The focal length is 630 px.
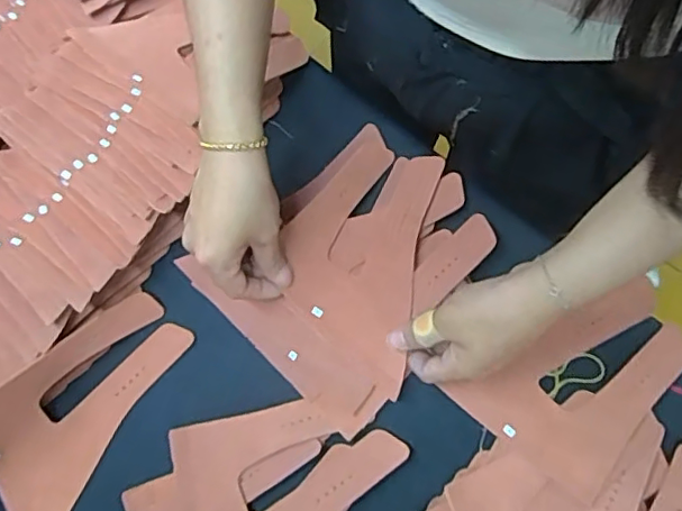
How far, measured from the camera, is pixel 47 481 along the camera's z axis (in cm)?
48.7

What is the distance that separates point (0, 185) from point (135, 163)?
113 mm

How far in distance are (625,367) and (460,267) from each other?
14.0cm

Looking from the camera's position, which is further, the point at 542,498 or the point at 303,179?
the point at 303,179

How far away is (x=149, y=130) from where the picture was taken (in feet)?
1.623

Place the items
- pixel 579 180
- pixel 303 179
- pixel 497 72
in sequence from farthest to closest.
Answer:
pixel 303 179 → pixel 579 180 → pixel 497 72

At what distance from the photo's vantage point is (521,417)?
1.575ft

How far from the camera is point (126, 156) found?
0.496m

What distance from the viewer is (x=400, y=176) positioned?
0.522 meters

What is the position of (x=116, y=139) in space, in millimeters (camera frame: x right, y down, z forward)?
(-182, -95, 497)

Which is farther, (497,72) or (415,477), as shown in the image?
(415,477)

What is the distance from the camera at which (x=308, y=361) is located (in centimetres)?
49.3

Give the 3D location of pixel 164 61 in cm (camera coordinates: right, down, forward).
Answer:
(-15.0, -16.5, 51.6)

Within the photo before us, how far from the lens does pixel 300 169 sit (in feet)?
1.756

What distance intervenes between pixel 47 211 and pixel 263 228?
7.24 inches

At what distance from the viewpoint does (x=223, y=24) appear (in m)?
0.392

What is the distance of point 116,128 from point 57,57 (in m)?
0.086

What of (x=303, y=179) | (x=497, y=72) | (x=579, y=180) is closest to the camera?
(x=497, y=72)

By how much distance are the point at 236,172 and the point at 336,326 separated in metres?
0.147

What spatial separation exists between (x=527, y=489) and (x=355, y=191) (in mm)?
251

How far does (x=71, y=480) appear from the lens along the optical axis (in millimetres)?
491

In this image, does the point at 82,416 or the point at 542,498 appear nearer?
the point at 542,498

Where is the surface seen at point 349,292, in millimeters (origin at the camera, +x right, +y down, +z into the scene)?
(6, 27, 498)
